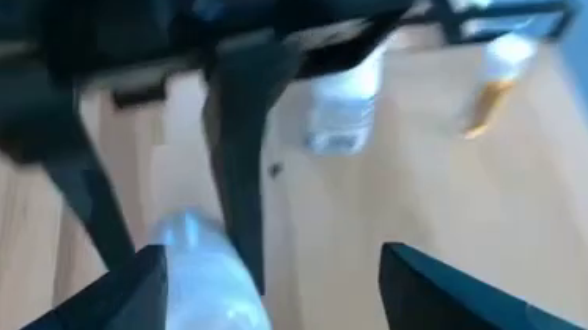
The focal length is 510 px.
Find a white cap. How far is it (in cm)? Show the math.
Location: (511, 51)
Opposite edges: (486, 56), (532, 56)
Size in the image = 532 - 486 = 46 px
True size ≈ 2.2 cm
Depth = focal length * true size / size in the image = 510 * 2.2 / 46 = 24.4 cm
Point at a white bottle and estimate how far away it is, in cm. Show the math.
Location: (343, 91)
Opposite edges: (312, 101), (376, 101)
Size in the image = 376 - 312 = 64 px
True size ≈ 3.5 cm
Depth = focal length * true size / size in the image = 510 * 3.5 / 64 = 27.9 cm
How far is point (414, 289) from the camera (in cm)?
8.9
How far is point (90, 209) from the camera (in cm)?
17.1
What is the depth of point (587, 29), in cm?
157.0
